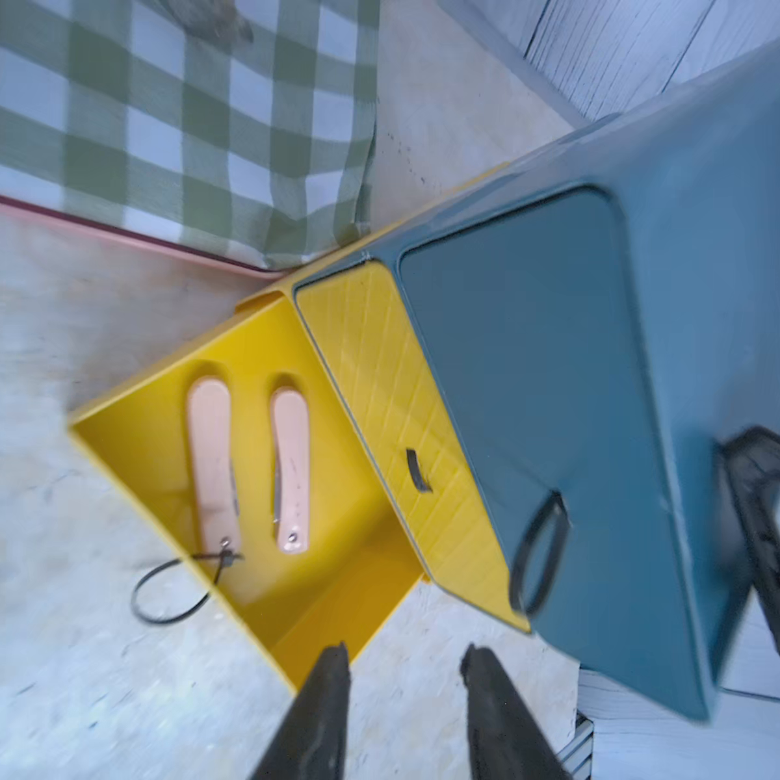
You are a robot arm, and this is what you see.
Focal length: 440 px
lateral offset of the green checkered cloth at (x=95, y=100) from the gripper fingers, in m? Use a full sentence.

The off-center distance of the green checkered cloth at (x=95, y=100) from the gripper centerline is 0.137 m left.

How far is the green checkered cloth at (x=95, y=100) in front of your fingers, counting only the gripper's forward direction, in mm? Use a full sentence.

The along-axis distance from the fingertips to the green checkered cloth at (x=95, y=100) works out to 176 mm.

